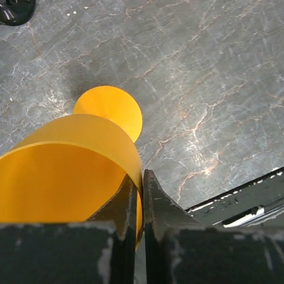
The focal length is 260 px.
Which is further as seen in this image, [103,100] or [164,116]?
[164,116]

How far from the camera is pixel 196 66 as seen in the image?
31.8 cm

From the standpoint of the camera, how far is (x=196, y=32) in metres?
0.307

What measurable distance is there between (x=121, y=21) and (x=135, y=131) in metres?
0.129

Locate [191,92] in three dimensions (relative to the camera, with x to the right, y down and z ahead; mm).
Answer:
(64, -64, 326)

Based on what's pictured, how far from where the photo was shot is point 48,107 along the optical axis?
0.304 m

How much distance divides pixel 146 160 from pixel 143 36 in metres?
0.154

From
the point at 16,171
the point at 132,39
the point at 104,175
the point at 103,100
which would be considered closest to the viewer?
the point at 16,171

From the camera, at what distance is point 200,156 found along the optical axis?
35.4cm

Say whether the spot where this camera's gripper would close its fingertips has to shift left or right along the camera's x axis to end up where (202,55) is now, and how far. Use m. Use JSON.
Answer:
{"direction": "right", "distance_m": 0.075}

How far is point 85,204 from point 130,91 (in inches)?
7.13

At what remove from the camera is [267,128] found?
35.8 centimetres

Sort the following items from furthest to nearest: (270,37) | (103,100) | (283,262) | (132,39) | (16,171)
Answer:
1. (270,37)
2. (132,39)
3. (103,100)
4. (16,171)
5. (283,262)

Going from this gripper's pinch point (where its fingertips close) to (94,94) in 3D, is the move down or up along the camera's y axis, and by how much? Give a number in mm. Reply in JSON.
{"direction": "up", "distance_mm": 68}

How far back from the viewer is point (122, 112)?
26.4 cm

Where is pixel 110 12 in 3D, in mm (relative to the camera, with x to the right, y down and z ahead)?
(-35, -145, 287)

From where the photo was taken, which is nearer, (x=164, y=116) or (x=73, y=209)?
(x=73, y=209)

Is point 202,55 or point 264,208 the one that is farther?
point 264,208

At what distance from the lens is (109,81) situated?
30.7cm

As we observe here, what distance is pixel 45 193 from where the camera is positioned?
158 mm

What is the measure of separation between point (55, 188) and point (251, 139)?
0.949ft

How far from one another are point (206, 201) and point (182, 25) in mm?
242

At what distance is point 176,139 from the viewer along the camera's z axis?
341 mm

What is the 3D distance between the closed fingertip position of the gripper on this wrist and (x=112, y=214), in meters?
0.067

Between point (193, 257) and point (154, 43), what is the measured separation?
0.302m

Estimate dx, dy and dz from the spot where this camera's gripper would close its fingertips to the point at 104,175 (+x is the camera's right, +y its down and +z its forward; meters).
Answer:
(-0.026, 0.003, 0.023)

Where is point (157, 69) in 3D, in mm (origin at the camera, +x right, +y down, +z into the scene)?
(19, -88, 312)
